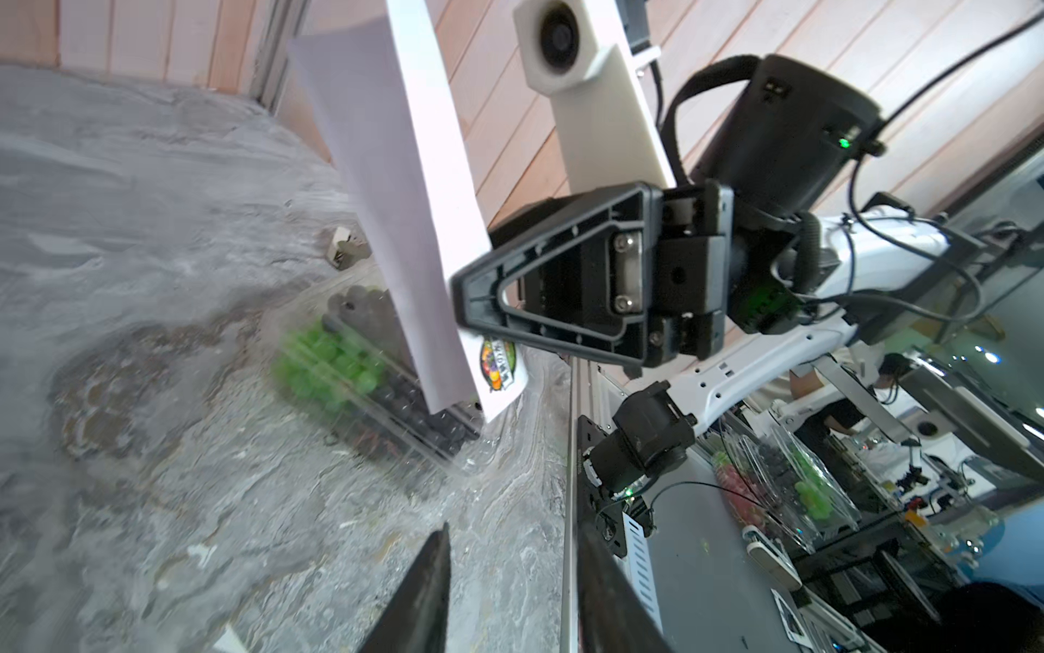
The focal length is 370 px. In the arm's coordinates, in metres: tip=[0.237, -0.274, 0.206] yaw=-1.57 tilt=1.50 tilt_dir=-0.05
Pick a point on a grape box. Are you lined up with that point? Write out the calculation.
Grape box: at (362, 368)
Going straight down, the gripper lands: below the image
Offset right in the image: about -0.051 m
Offset up in the image: about 0.184 m
Image right, in the arm's axes = (cos(yaw), sin(yaw)) = (cos(-1.57), sin(-1.57)) = (0.001, -1.000)
Image up, in the arm's axes = (-sin(yaw), cos(yaw)) = (1.000, 0.001)
Move = offset right * image right + offset up * image up = -0.051 * (0.001, -1.000) + 0.184 * (1.000, 0.001) = (0.184, 0.051) m
Goal = tip + move = (0.237, -0.274) + (0.184, 0.051) = (0.421, -0.223) m
Distance to move = sqrt(0.184^2 + 0.051^2) = 0.191 m
Lined up (within 0.02 m)? 0.191 >= 0.02, so no
